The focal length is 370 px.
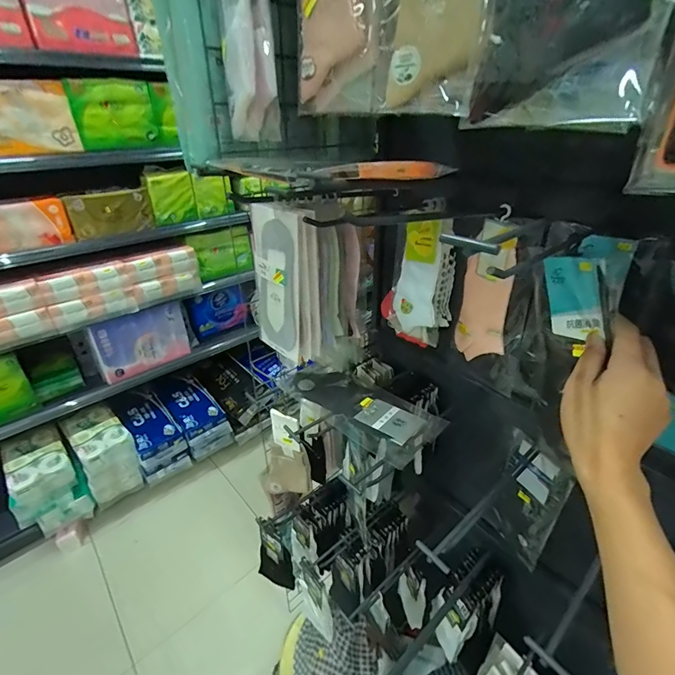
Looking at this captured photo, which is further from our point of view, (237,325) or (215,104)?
(237,325)

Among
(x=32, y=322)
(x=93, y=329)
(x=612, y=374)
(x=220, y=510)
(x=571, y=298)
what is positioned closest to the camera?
(x=612, y=374)

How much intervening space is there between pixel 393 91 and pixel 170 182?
1.47m

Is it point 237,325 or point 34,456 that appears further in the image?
point 237,325

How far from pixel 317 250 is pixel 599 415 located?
0.37m

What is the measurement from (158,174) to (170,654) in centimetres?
188.2

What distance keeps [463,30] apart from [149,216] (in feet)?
5.10

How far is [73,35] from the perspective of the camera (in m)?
1.03

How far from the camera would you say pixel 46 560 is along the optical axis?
167.4 centimetres

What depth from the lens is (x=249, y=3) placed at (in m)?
0.36

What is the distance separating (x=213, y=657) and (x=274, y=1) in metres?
2.00

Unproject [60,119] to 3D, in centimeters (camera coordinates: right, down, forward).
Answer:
(-84.9, -66.9, 114.3)

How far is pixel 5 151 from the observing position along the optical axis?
1.07 m

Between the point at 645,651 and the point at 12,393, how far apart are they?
76.23 inches

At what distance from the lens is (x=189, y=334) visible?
2.00 meters

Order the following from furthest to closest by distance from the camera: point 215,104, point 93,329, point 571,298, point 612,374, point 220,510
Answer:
point 220,510 > point 93,329 > point 215,104 > point 571,298 > point 612,374

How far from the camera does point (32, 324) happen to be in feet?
4.34

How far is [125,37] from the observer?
1.24 meters

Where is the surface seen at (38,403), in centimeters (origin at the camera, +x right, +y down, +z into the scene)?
(-126.7, 28.2, 157.4)

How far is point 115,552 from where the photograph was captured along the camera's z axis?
5.977 feet

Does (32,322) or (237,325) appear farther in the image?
(237,325)

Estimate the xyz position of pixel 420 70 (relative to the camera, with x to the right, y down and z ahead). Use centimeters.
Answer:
(7.1, -22.6, 31.6)

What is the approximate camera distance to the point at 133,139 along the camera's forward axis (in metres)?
1.40
